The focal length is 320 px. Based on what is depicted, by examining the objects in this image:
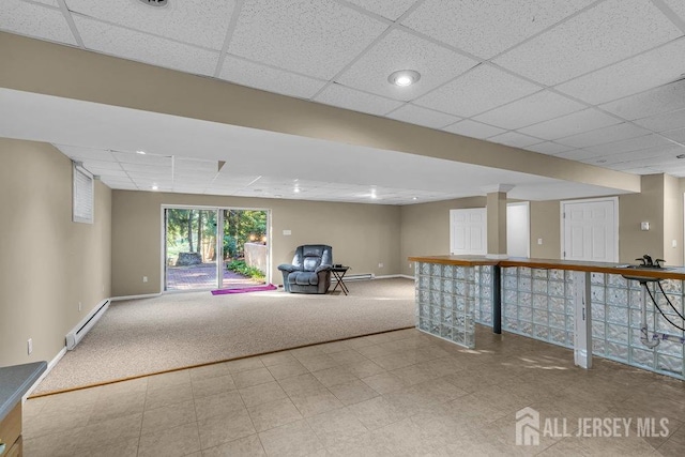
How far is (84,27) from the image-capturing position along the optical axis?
1.59 m

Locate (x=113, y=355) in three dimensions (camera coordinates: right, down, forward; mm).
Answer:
(-2515, 1402, 3568)

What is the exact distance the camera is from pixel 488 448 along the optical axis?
197cm

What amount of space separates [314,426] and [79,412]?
5.83 feet

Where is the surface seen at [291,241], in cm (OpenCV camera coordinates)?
(-132, 33, 841)

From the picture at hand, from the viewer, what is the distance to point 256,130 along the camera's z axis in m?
2.29

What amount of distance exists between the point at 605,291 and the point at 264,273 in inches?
273

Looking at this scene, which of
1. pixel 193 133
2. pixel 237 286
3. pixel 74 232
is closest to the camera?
pixel 193 133

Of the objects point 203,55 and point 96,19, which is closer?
point 96,19

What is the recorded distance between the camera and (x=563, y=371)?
3.05 m

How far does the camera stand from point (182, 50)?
1804 millimetres

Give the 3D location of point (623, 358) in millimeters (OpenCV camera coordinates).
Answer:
(2793, 1287, 3223)

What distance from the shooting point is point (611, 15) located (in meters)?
1.52

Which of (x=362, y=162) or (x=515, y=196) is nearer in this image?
(x=362, y=162)

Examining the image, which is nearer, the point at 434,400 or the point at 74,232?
the point at 434,400

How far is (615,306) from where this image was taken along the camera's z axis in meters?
3.23

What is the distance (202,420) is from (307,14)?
2.63m

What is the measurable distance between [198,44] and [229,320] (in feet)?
13.7

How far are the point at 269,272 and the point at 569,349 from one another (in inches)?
249

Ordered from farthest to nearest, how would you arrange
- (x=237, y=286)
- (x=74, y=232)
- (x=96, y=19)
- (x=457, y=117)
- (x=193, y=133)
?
(x=237, y=286) > (x=74, y=232) > (x=457, y=117) > (x=193, y=133) > (x=96, y=19)

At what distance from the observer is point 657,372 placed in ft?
9.68

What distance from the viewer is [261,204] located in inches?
316

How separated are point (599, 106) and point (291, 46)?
2.45 m
